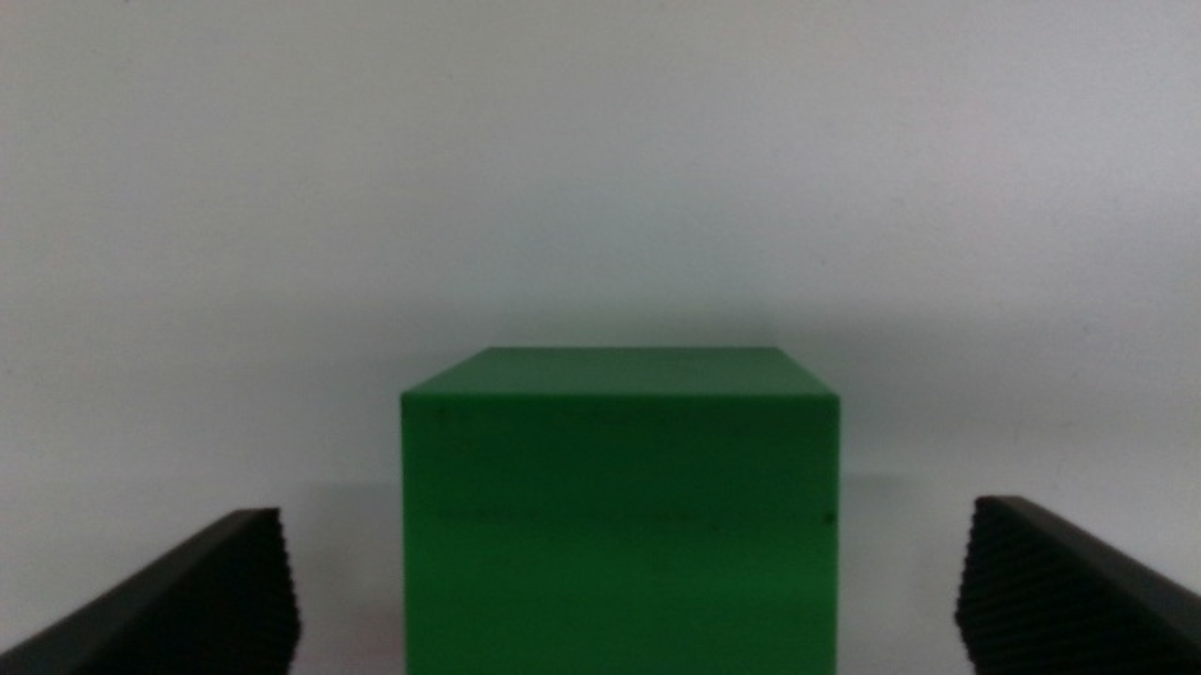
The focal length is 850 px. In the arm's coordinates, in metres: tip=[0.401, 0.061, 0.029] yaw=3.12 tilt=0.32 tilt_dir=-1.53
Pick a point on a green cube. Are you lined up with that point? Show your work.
Green cube: at (620, 507)
Going straight down, the gripper lands at: (641, 570)
Offset right in the picture ≈ -0.003 m
Offset up in the picture ≈ 0.014 m
Picture right, in the arm's axes = (cos(yaw), sin(yaw)) = (cos(3.12), sin(3.12)) = (-1.000, 0.022)
Picture up, in the arm's axes = (-sin(yaw), cos(yaw)) = (-0.022, -1.000)
Move = offset right × picture right + offset up × picture up = -0.003 × (-1.000, 0.022) + 0.014 × (-0.022, -1.000) = (0.003, -0.014) m
New position = tip + move = (0.401, 0.061) + (0.003, -0.014) = (0.404, 0.047) m
Length of the move = √(0.003² + (-0.014)²) = 0.014 m
Lined up (within 0.02 m)? 0.014 < 0.02, so yes
